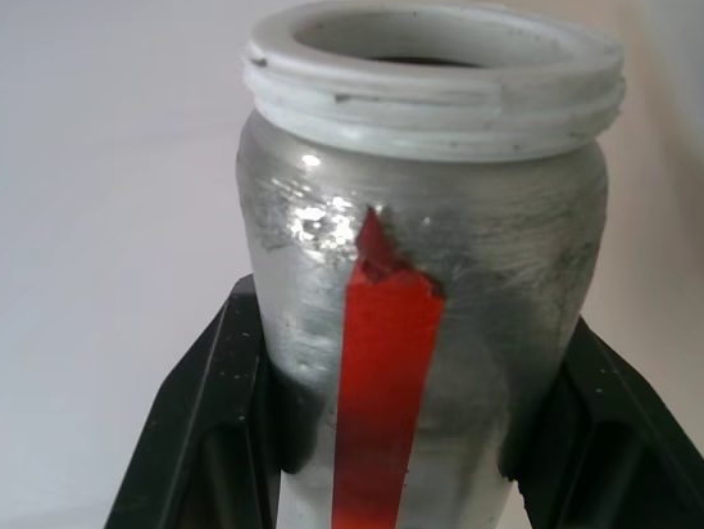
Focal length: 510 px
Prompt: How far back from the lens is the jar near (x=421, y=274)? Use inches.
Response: 2.1

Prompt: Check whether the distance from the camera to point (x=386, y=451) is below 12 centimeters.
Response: yes

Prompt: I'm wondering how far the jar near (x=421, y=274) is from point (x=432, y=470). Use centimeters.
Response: 3.0

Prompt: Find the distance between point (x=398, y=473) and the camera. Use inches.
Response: 2.7

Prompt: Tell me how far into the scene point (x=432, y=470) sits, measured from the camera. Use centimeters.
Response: 6.7

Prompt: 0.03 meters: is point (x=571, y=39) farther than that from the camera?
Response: yes

